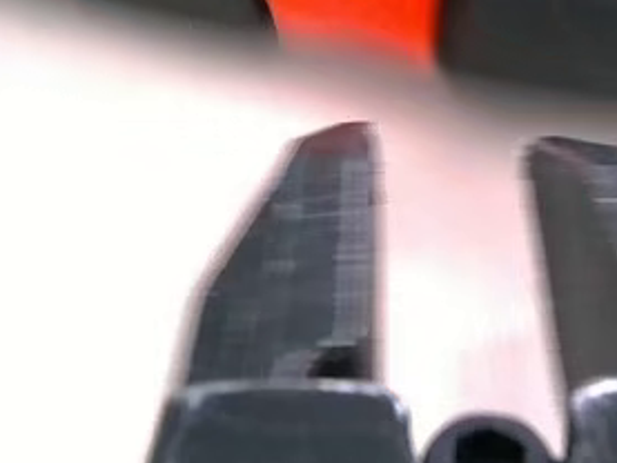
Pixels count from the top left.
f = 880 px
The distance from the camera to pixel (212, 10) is 16.1 centimeters.
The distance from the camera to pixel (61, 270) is 16.0 centimeters.
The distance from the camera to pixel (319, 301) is 6.9 centimeters.
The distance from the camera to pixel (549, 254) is 10.4 centimeters.
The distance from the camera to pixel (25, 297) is 15.8 centimeters.
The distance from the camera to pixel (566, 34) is 14.1 centimeters.
